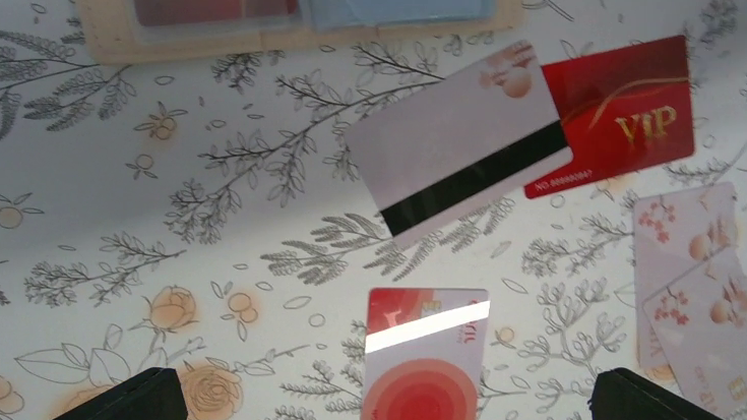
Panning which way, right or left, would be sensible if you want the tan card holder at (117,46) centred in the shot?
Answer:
Left
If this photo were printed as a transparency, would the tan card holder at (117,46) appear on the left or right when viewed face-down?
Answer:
Right
